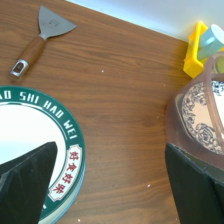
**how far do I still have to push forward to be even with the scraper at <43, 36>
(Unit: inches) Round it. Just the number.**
12

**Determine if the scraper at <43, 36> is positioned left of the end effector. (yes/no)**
yes

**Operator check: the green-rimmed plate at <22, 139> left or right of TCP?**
left

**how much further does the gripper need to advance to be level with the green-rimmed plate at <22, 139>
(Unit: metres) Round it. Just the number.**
0.08

